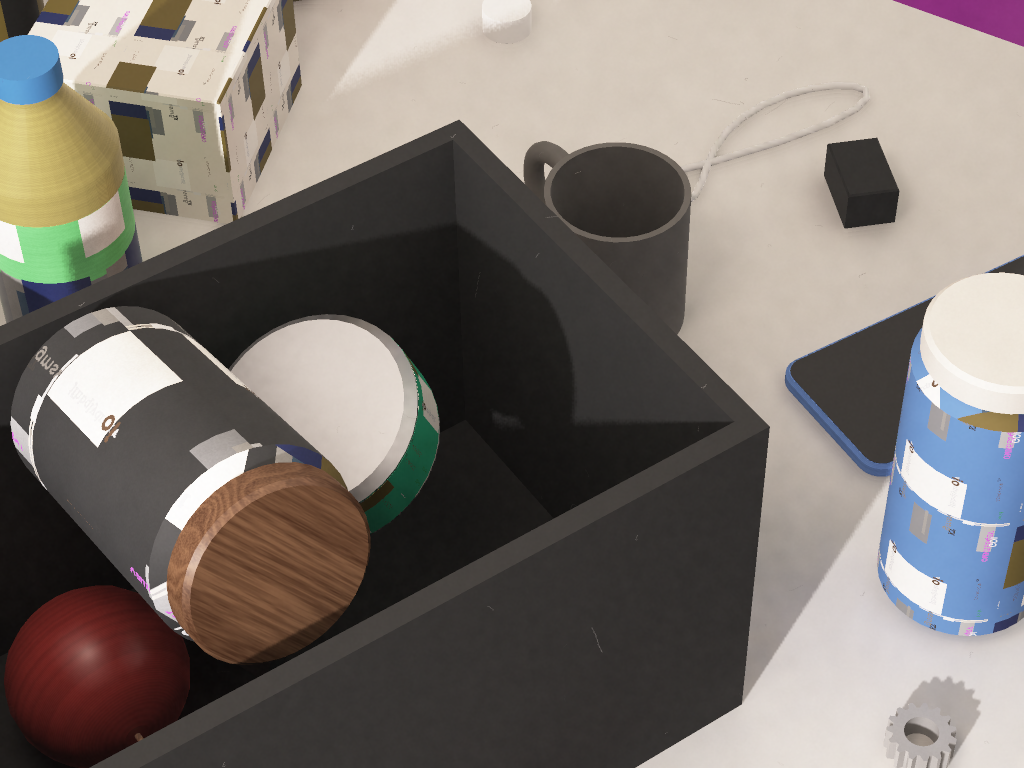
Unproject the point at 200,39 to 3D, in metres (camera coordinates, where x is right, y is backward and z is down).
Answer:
(-0.149, -1.102, -0.165)

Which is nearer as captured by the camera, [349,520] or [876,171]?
[349,520]

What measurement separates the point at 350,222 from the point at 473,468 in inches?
6.10

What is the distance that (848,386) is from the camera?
1039 millimetres

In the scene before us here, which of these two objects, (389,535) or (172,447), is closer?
(172,447)

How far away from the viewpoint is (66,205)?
0.982 meters

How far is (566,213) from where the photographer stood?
1.065m

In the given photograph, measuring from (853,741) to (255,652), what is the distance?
27.3cm

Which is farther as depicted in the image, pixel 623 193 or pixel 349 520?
pixel 623 193

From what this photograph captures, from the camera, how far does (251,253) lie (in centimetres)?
88.7

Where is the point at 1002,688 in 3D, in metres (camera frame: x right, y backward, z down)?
(0.200, -0.936, 0.124)

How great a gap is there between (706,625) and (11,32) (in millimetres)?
506

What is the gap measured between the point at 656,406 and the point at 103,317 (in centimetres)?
20.6

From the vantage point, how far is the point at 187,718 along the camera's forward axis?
728mm

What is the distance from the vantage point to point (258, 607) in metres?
0.762

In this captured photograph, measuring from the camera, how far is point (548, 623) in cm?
80.4

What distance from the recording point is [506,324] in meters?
0.948
